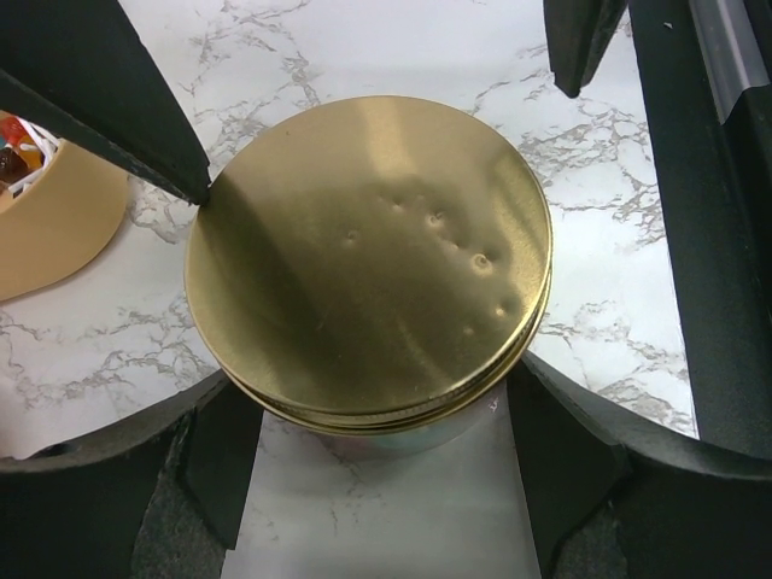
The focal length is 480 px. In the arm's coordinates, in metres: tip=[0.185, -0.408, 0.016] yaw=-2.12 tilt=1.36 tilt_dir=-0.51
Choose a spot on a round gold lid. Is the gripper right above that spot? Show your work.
Round gold lid: pixel (370, 244)
Going straight down, the gripper lands at: (387, 350)
Gap right in the picture ≈ 0.006 m (measured in the arm's xy plane; from this camera angle, the point appears left of the landing spot)
Gap up in the picture ≈ 0.002 m
Picture right, in the arm's axes = (cos(yaw), sin(yaw)) = (cos(-2.12), sin(-2.12)) = (-0.522, -0.853)
Picture up, in the arm's axes = (-sin(yaw), cos(yaw)) = (0.853, -0.522)
Move = gap right × picture right + gap up × picture up = 0.006 × (-0.522, -0.853) + 0.002 × (0.853, -0.522) = (-0.001, -0.006) m
Goal = tip + move = (0.185, -0.408) + (-0.001, -0.006) = (0.184, -0.414) m
Distance to move = √((-0.001)² + (-0.006)²) = 0.006 m
Lined up (within 0.02 m)? 0.006 < 0.02, so yes
